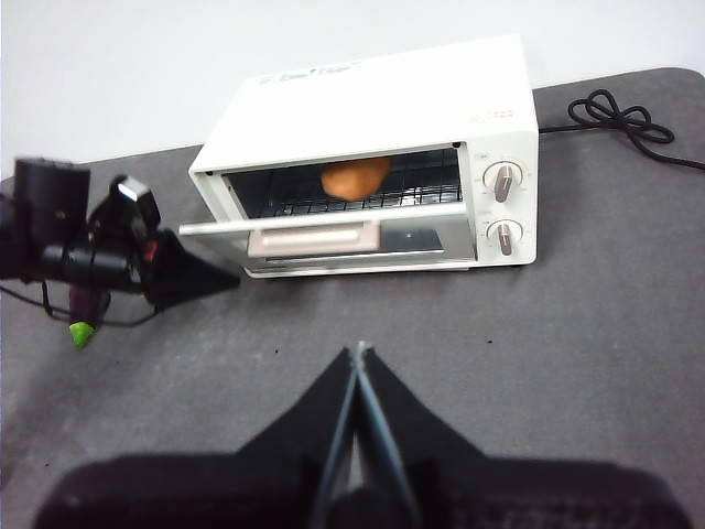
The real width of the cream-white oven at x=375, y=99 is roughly 353 millimeters.
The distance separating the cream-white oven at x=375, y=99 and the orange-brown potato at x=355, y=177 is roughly 92 millimeters.
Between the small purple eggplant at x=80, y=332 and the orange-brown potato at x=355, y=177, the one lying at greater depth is the small purple eggplant.
